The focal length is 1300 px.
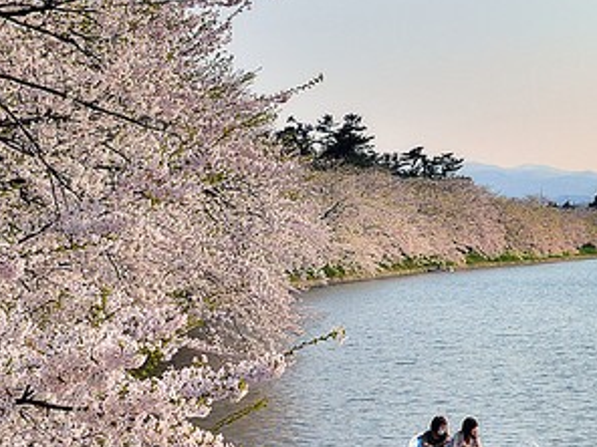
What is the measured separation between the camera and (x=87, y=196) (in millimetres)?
13600

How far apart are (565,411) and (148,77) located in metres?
22.4

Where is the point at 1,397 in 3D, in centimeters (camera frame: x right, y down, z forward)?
(-192, 114, 855)

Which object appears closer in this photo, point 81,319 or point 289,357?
point 289,357

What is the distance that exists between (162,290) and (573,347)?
37561 millimetres

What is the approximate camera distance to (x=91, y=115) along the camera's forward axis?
1510 cm

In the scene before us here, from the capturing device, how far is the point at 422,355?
165ft

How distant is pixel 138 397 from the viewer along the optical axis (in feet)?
29.1

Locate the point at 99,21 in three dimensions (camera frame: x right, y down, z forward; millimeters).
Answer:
(-2131, -2178, 14467)

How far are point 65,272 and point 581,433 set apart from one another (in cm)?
2132

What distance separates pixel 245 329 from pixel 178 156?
1589cm

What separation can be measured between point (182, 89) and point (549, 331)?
47.9 meters

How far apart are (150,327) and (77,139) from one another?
6505 mm

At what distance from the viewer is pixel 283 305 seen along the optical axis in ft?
108

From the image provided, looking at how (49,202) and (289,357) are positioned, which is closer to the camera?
(289,357)

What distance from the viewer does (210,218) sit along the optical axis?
97.7 ft

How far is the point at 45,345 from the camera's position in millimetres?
8693

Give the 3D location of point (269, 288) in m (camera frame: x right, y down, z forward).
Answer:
(-0.69, 1.58, 31.20)

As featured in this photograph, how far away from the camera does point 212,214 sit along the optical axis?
98.1 ft

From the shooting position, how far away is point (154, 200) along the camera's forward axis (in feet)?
45.1
